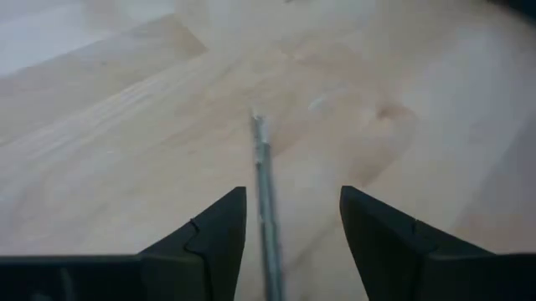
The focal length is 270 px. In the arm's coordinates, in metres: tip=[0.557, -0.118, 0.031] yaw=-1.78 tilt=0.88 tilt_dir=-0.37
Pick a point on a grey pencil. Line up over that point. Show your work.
Grey pencil: pixel (264, 188)
Spot straight below the gripper: (277, 221)
Gap right in the image ~ -0.007 m
Gap up in the image ~ 0.018 m
Image right, in the arm's axes = (cos(yaw), sin(yaw)) = (cos(-1.78), sin(-1.78)) = (-0.208, -0.978)
Image up, in the arm's axes = (-sin(yaw), cos(yaw)) = (0.978, -0.208)
Move = gap right * image right + gap up * image up = -0.007 * (-0.208, -0.978) + 0.018 * (0.978, -0.208) = (0.019, 0.003) m
Goal = tip + move = (0.557, -0.118) + (0.019, 0.003) = (0.576, -0.115) m
Length of the move = sqrt(0.019**2 + 0.003**2) = 0.019 m
Lined up before the move (within 0.02 m)? 0.019 < 0.02, so yes
